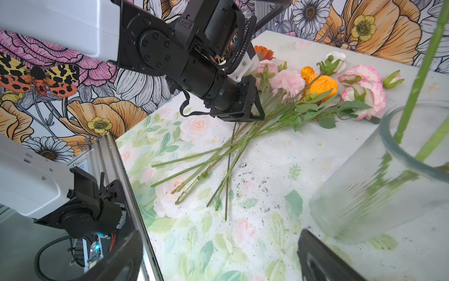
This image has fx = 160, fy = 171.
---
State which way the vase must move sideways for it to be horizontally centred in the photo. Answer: Left
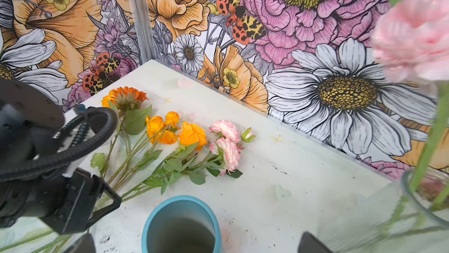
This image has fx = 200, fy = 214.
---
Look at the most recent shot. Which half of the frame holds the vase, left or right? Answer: Right
